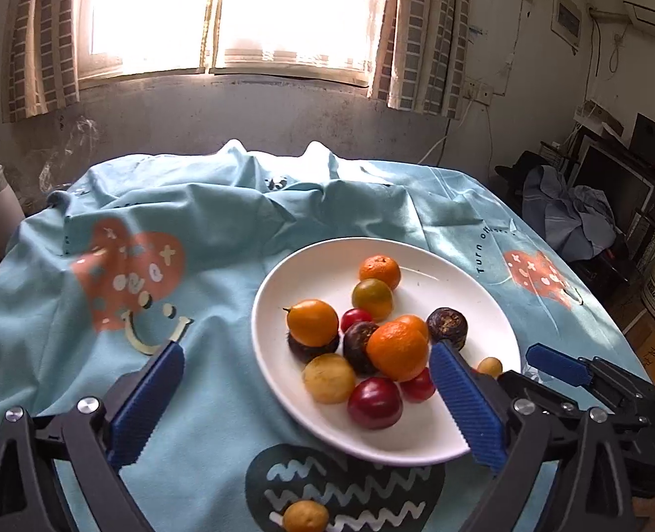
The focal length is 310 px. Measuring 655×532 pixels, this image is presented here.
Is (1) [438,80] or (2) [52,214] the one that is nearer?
(2) [52,214]

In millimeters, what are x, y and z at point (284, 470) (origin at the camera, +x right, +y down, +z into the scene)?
(-27, 141, 174)

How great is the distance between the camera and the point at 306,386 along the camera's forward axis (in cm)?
20.9

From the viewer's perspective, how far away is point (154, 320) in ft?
0.793

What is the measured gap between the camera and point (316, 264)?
1.059 ft

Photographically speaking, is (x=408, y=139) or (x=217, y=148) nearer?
(x=217, y=148)

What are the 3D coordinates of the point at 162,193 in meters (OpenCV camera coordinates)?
(-0.186, -0.082, 0.304)

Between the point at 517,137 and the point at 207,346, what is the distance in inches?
59.15

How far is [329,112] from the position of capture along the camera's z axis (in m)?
0.970

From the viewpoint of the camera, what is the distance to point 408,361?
20.3 centimetres

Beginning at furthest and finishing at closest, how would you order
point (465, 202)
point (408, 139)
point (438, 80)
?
point (408, 139), point (438, 80), point (465, 202)

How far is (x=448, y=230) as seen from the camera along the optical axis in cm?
43.6

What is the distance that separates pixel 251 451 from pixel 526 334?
1.028 feet

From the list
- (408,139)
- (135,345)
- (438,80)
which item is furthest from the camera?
(408,139)

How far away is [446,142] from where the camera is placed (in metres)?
1.095

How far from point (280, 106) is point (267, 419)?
971mm

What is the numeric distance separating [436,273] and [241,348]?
23.7 centimetres

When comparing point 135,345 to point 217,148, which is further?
point 217,148

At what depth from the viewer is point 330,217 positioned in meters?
0.399

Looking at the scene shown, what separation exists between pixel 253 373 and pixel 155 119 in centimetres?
97.7

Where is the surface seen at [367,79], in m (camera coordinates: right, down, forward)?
(0.148, -0.636, 0.898)

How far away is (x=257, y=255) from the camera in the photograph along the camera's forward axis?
351 millimetres

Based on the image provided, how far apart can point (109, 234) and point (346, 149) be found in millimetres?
960
